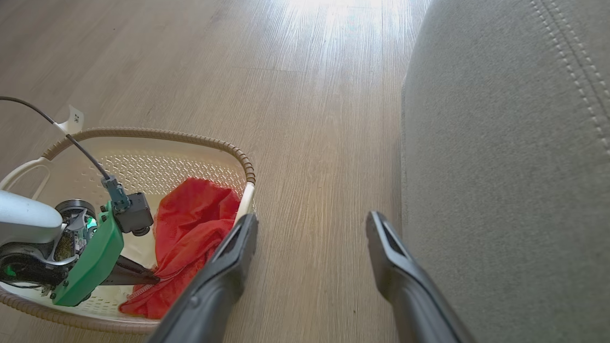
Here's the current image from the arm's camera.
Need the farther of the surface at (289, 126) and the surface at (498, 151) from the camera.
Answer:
surface at (289, 126)
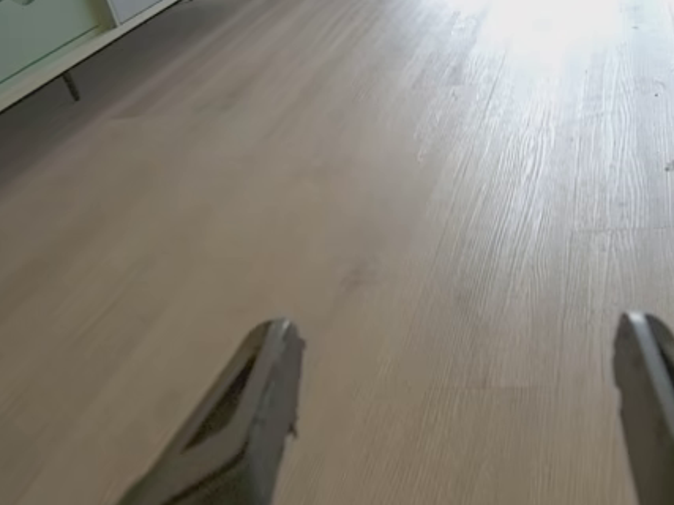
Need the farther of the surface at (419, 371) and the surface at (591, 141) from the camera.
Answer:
surface at (591, 141)
